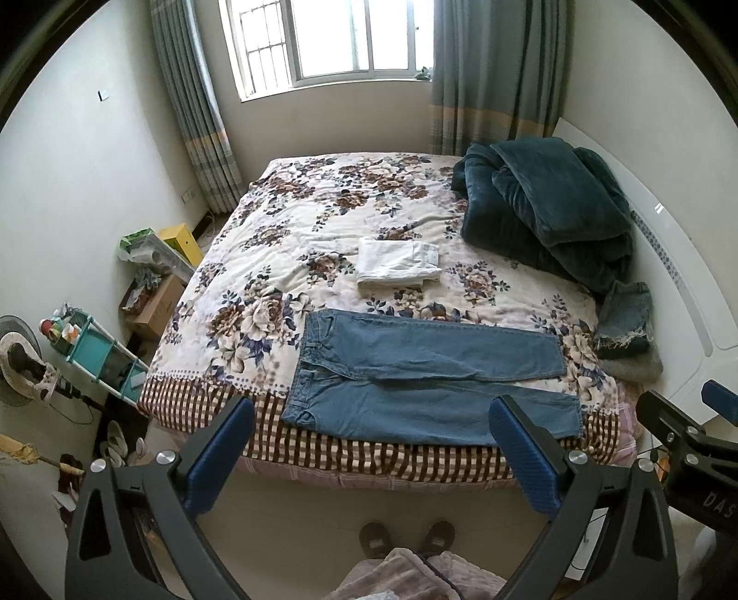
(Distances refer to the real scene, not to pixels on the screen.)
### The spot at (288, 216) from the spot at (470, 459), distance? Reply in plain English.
The 3D distance between the spot at (288, 216) and the spot at (470, 459) comes to 133.9cm.

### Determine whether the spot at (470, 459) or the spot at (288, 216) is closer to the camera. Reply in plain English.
In this photo, of the spot at (470, 459) and the spot at (288, 216), the one closer to the camera is the spot at (470, 459).

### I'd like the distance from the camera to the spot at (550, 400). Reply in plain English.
The distance between the lens and the spot at (550, 400) is 72.2cm.

